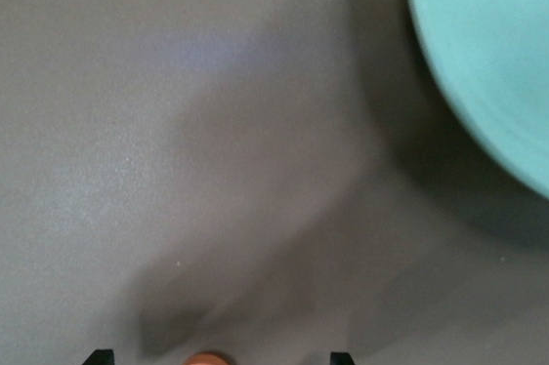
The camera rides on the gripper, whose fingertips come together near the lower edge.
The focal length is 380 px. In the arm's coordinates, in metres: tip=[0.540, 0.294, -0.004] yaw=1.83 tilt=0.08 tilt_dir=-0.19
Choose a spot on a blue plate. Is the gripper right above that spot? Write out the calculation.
Blue plate: at (489, 41)
Spot straight below the gripper: (225, 361)
Offset right in the picture ≈ 0.095 m
Offset up in the picture ≈ 0.126 m
Picture right, in the arm's axes = (cos(yaw), sin(yaw)) = (cos(1.83), sin(1.83)) = (-0.256, 0.967)
Picture up, in the arm's axes = (-sin(yaw), cos(yaw)) = (-0.967, -0.256)
Move = offset right × picture right + offset up × picture up = 0.095 × (-0.256, 0.967) + 0.126 × (-0.967, -0.256) = (-0.146, 0.060) m
Target = tip + move = (0.540, 0.294) + (-0.146, 0.060) = (0.394, 0.354) m
Distance to move = √((-0.146)² + 0.060²) = 0.158 m
Lined up (within 0.02 m)? 0.158 ≥ 0.02, so no
